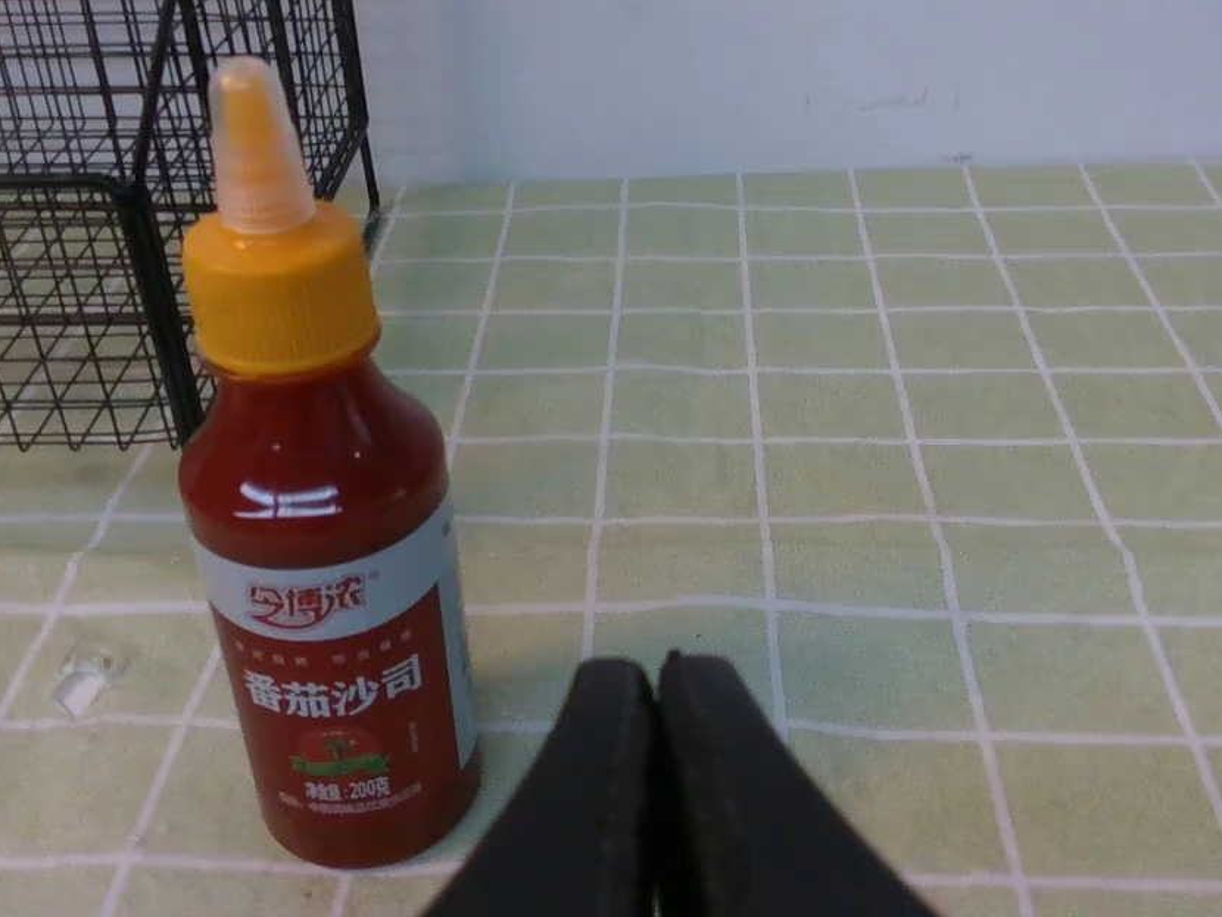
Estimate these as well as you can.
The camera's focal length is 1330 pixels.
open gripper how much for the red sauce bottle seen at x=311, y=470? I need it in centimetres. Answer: 5.0 cm
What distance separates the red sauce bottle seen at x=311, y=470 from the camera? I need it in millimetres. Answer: 248 mm
